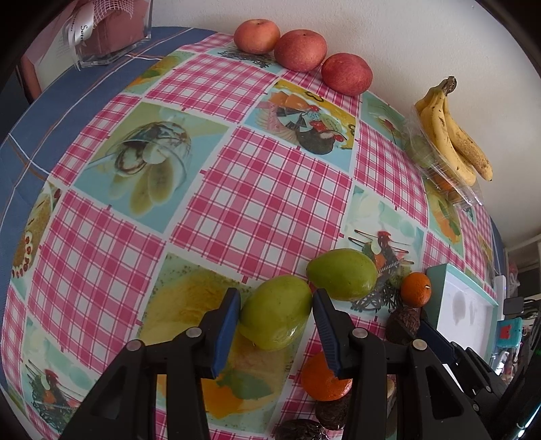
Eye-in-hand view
Does the green mango @ <275, 313> appear closer to the camera than the spot at <347, 295> in this picture? Reply YES or NO. YES.
Guess how far the spot at <226, 299> is from the lens. (Unit: centimeters) Tell me briefly. It's 10.1 cm away.
Tell which is farther away: the spot at <190, 77> or the spot at <299, 300>. Tell me briefly. Farther: the spot at <190, 77>
Find the distance between the spot at <423, 180> and the camera. (Unit: centimeters) Tell me briefly. 23.6 cm or so.
How distant is the spot at <338, 389> from the green mango @ <275, 313>, in centimeters? Tell me briefly. The distance is about 7.2 cm.
Tell me if the spot at <338, 389> is nearer to the camera than 5 cm. Reply YES or NO. NO.
Please tell me the depth of the spot at <287, 64> as seen from the camera. (Unit: centimeters) Tell me briefly. It's roughly 21.7 cm from the lens.
